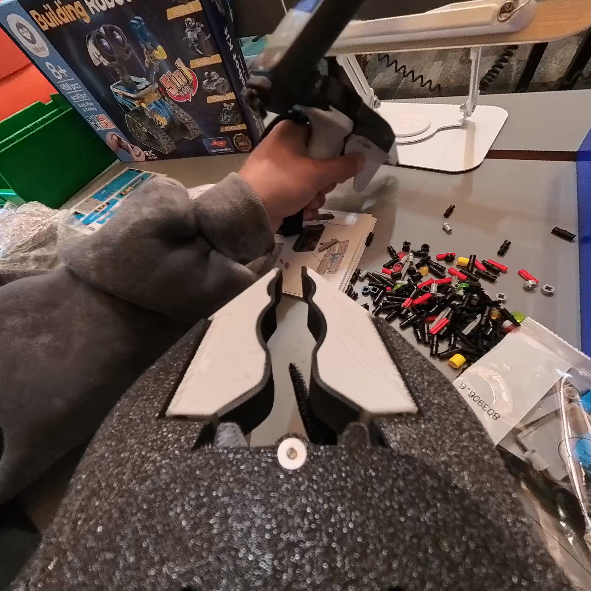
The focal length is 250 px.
Q: camera to the grey sleeve at 112,271 distance pls
Report lengths in metres. Tell me briefly.
A: Estimated at 0.174 meters.
Q: The printed booklet at 335,255: less than 0.14 meters from camera? (yes/no)
A: no
Q: If you measured straight from the grey sleeve at 112,271 to the dark printed box at 144,80 with a ruler, what would you get (metres)? Tell me briefly.
A: They're about 0.372 meters apart.
Q: From this vantage point, how far off is the green bin at 41,153 (metres)? Tell me briefly.
A: Looks like 0.425 meters.
Q: what is the distance from camera to the dark printed box at 144,80 minus the distance to the point at 417,251
Report lengths in metres. Tell me briefly.
A: About 0.128 meters further away.
